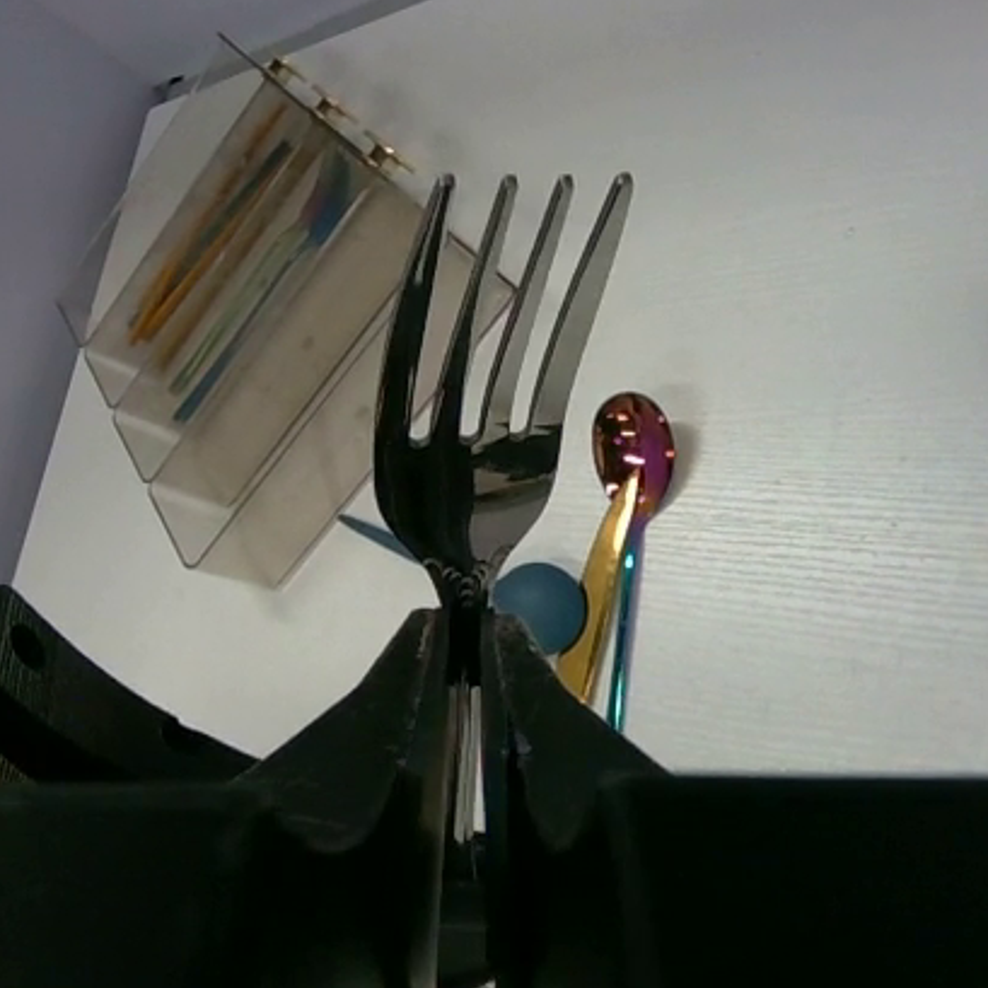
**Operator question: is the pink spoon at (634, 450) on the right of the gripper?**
yep

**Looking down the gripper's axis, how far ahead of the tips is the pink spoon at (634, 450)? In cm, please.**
19.9 cm

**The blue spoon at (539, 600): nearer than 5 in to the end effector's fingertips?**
nope

